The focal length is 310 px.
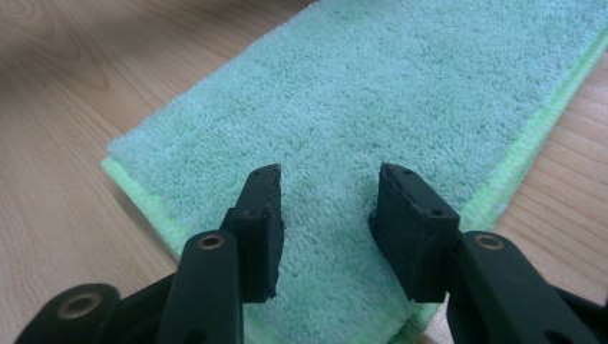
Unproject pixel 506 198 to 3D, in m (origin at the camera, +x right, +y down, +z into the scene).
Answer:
(0.064, 0.008, 0.097)

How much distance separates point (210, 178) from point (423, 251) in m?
0.07

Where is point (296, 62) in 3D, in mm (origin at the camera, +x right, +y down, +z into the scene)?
(-4, -54, 155)

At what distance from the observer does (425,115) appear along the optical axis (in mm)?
118

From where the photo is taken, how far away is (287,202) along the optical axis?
0.10 m

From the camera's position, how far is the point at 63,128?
0.15 meters

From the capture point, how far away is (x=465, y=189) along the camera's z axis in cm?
9.5

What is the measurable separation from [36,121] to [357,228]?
174mm

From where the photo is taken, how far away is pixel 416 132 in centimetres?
11.2

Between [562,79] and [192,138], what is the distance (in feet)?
0.47

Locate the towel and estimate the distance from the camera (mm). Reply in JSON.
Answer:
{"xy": [430, 86], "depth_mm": 128}

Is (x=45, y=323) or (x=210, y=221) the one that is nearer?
(x=45, y=323)

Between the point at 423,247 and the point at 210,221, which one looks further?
the point at 210,221

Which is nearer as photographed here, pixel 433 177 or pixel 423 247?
pixel 423 247

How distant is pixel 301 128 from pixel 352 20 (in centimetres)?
8.6

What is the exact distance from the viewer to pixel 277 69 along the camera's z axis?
15.2cm

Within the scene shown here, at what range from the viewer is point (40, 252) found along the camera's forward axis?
0.12 meters

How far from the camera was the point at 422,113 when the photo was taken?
0.12 m
